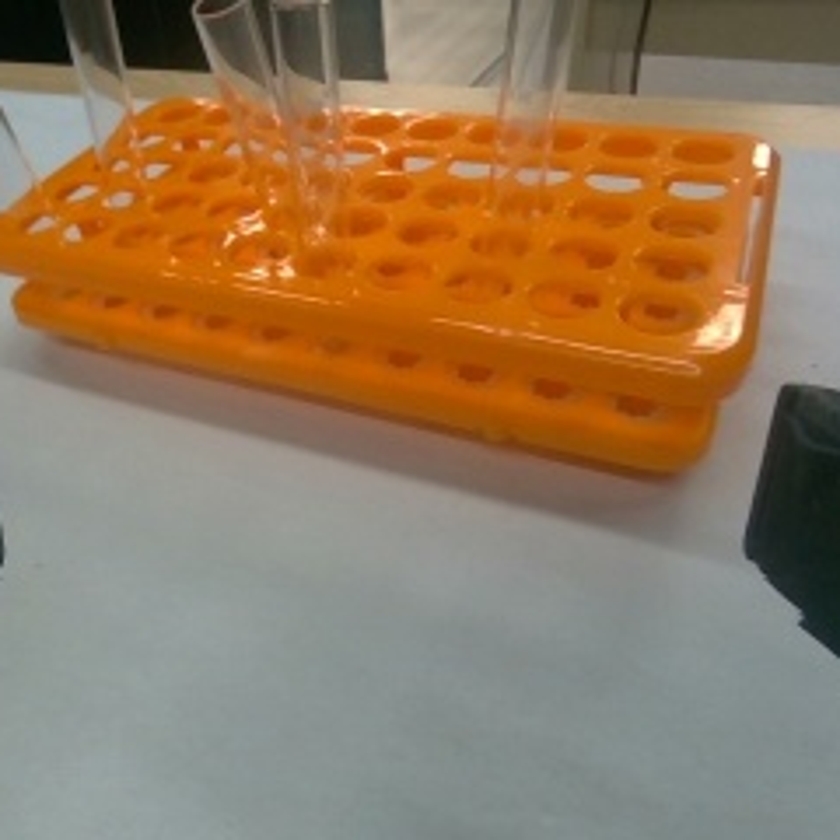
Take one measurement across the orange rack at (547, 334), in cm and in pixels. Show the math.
True span ≈ 23.1 cm
Opposite edges: (16, 206), (758, 312)
Span in the image = √((758 − 16)² + (312 − 206)²) = 750 px
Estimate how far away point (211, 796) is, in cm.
16.0
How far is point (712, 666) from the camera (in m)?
0.17
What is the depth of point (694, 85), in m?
1.67
